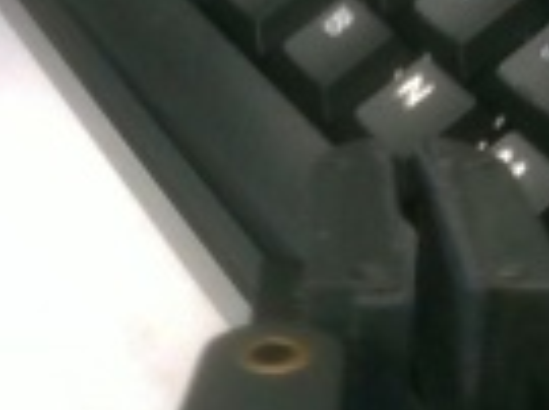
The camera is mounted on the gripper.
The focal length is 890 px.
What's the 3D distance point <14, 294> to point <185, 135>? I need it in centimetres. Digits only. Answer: 4.3
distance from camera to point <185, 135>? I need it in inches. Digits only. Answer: 5.5
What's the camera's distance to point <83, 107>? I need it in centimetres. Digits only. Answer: 17.2
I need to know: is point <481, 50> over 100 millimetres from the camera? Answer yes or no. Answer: Yes
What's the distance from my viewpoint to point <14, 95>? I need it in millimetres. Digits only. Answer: 179
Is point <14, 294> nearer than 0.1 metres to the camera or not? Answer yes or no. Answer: No
